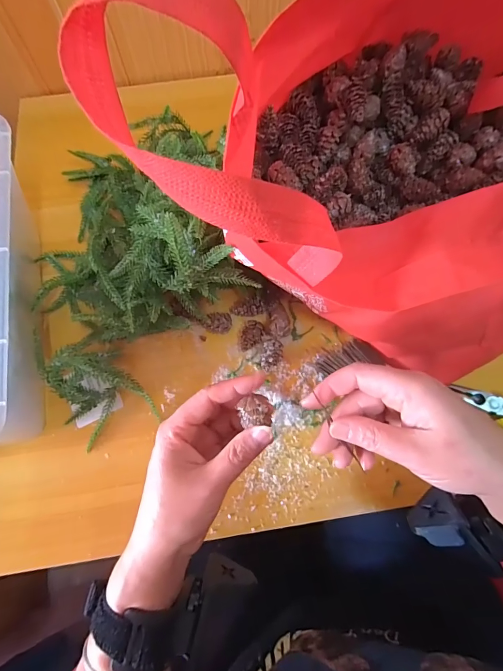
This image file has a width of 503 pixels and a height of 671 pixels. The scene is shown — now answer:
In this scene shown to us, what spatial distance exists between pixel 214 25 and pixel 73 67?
0.06 meters

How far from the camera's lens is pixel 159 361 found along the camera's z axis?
383 mm

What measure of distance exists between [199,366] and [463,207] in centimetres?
27.5

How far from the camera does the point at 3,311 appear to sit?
25.7cm

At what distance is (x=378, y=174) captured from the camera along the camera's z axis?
37.4 cm

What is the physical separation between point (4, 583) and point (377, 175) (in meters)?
0.85

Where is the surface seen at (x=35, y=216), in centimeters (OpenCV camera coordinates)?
(-26.8, -14.8, 44.5)

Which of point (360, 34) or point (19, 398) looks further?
point (19, 398)

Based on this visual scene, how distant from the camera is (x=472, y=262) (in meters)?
0.26

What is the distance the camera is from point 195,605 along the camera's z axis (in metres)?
0.24

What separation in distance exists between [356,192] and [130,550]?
351 mm

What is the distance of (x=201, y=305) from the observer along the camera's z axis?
39.5 cm

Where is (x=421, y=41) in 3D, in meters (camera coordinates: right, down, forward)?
(0.168, -0.289, 0.353)

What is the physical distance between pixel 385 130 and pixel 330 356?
24.3 centimetres

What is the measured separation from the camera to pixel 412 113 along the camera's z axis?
0.37 metres

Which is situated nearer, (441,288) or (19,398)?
(441,288)

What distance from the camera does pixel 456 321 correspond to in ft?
1.02

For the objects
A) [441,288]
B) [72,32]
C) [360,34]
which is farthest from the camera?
[360,34]

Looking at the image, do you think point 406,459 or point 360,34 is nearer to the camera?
point 406,459

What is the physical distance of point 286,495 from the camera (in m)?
0.34

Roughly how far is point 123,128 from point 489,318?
1.026 feet

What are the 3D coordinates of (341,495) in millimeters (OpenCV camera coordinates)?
(85, 151, 338)

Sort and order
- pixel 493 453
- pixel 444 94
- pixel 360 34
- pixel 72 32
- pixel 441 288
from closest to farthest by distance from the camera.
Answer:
pixel 72 32 < pixel 493 453 < pixel 441 288 < pixel 360 34 < pixel 444 94
